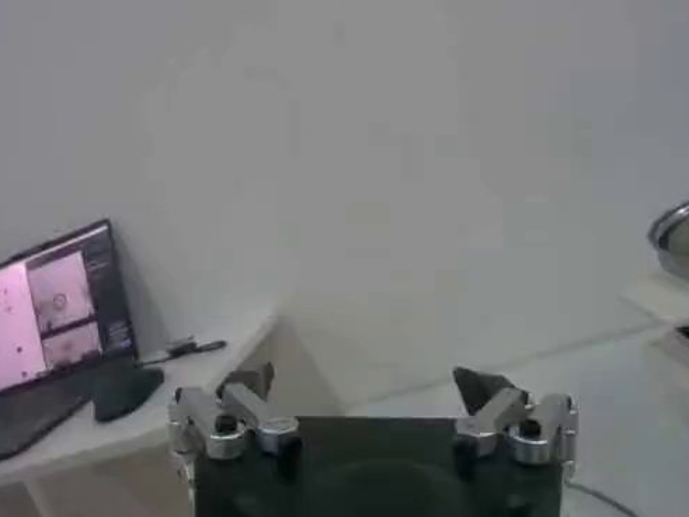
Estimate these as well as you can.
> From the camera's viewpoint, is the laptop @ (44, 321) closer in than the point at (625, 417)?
No
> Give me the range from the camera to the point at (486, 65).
66.1 cm
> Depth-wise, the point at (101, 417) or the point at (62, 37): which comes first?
The point at (101, 417)
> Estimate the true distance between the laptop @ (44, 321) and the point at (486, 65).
87.2 cm
